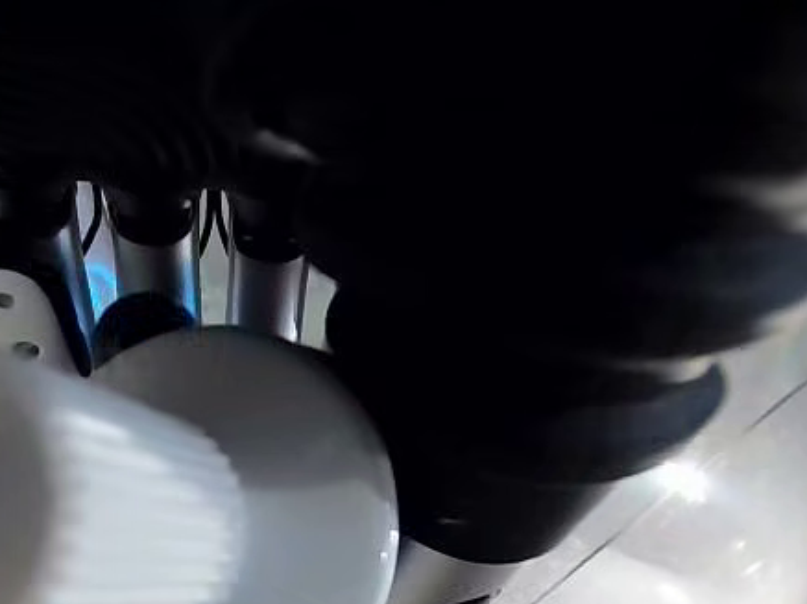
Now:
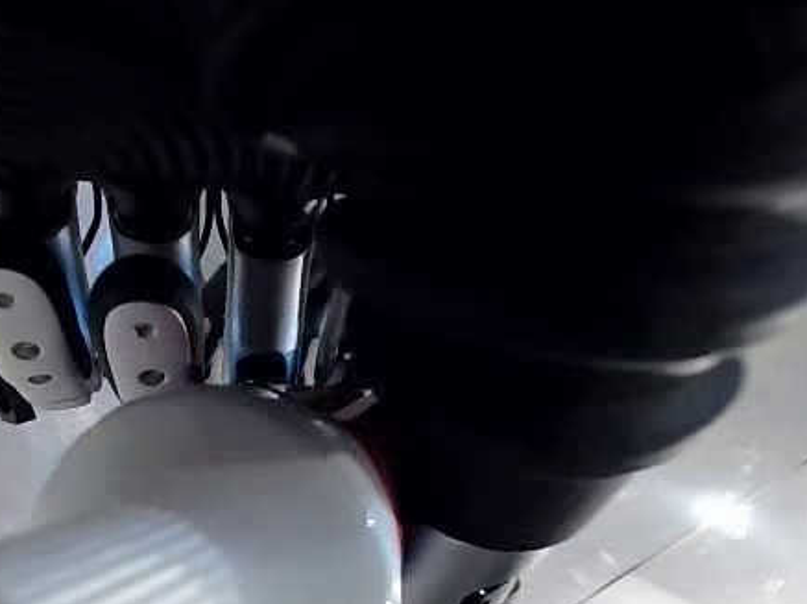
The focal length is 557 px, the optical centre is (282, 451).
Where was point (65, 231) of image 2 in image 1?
on the gripper
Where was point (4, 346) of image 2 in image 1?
on the gripper
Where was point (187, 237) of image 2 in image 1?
on the gripper
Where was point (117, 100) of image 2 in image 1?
on the gripper
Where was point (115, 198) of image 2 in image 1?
on the gripper
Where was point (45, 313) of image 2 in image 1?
on the gripper
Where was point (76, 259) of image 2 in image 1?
on the gripper
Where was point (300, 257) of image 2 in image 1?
on the gripper
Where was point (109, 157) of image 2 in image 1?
on the gripper
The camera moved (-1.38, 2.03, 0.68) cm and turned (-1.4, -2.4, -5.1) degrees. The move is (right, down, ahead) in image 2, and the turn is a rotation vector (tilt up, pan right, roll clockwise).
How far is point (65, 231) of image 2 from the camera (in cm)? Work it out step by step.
In image 1: it moves with the camera, so can't triangulate
Depth by eye ~ 9.2 cm
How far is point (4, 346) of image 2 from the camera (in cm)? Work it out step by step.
In image 1: it moves with the camera, so can't triangulate
Depth by eye ~ 10.6 cm
